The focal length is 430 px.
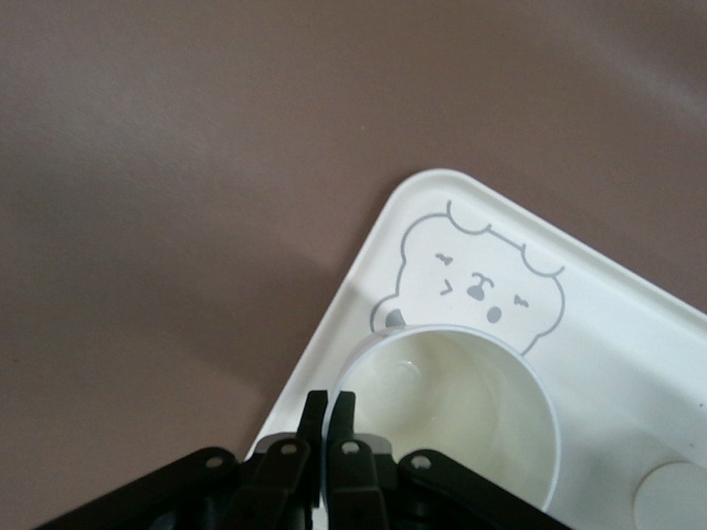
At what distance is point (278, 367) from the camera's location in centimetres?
23.9

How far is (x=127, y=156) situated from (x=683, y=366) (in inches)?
13.45

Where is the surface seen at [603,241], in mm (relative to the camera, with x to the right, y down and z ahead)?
(146, -17, 251)

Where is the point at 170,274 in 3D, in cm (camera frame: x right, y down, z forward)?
(-10.3, 0.3, 23.5)

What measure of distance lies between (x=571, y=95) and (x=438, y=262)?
12.8cm

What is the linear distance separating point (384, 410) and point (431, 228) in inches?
3.99

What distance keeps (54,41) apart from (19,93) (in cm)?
3.4

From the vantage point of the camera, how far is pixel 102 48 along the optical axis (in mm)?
233

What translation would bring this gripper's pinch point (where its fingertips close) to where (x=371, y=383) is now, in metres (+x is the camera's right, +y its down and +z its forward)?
(0.018, -0.006, 0.045)

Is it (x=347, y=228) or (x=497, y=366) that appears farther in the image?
(x=347, y=228)

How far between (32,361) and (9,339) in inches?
0.67

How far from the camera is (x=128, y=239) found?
0.767 ft

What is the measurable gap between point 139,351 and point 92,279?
0.047 metres

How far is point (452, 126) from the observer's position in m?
0.245

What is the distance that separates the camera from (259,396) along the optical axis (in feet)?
0.783

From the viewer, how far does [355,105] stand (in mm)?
242

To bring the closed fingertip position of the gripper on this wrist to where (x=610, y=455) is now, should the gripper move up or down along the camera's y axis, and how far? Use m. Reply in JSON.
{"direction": "down", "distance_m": 0.047}

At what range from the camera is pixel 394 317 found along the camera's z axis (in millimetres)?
239

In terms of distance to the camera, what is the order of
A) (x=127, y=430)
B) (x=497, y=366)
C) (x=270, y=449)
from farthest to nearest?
(x=127, y=430)
(x=497, y=366)
(x=270, y=449)

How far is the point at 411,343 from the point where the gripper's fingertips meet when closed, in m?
0.062

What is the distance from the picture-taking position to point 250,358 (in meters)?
0.238

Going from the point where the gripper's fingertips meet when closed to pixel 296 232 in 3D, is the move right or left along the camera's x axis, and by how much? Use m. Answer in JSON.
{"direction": "left", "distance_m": 0.023}

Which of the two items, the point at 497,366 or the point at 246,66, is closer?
the point at 497,366

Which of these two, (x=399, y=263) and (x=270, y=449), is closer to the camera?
(x=270, y=449)

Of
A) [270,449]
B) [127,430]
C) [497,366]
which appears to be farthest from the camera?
[127,430]

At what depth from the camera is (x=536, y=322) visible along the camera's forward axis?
0.245 metres

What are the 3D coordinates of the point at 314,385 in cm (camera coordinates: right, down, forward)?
(-2.3, 6.3, 23.4)
